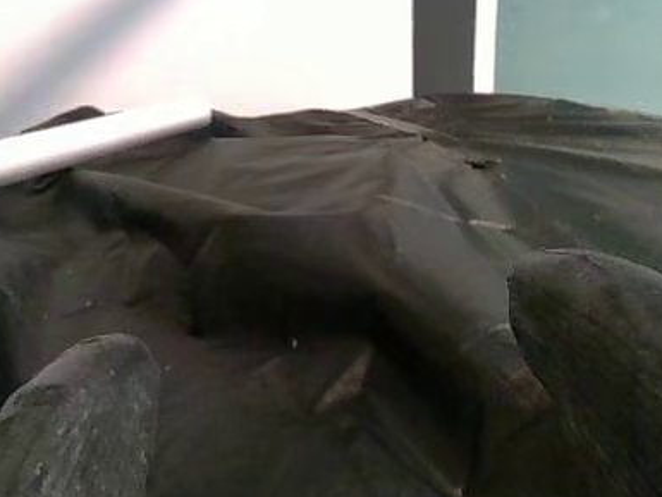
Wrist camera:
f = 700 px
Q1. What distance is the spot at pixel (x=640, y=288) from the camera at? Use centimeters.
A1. 8.2 centimeters

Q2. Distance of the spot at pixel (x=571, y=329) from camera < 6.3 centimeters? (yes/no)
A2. no

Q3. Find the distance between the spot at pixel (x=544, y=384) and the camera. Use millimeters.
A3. 106 millimeters

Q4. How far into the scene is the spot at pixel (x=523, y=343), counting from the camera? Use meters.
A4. 0.108 meters

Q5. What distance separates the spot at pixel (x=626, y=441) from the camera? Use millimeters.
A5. 76 millimeters

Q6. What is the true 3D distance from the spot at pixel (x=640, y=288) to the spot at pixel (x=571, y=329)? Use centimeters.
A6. 1.0 centimeters

